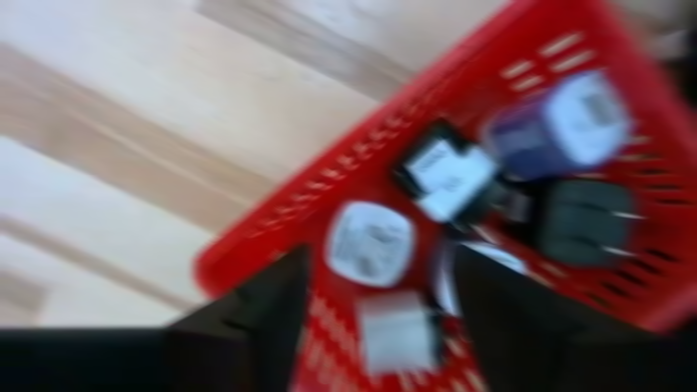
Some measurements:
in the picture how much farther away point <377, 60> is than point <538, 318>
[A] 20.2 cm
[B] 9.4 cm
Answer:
B
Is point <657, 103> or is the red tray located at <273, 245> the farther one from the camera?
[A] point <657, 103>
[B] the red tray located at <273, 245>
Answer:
B
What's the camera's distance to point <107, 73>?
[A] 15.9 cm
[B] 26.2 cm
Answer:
A
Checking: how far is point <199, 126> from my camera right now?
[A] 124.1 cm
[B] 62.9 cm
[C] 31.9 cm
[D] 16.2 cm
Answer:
D
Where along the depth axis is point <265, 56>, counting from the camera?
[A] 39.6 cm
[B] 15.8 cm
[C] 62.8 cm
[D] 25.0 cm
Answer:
B
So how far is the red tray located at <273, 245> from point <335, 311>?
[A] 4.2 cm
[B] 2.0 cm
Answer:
A
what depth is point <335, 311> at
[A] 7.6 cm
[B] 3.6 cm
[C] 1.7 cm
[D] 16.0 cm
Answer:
D
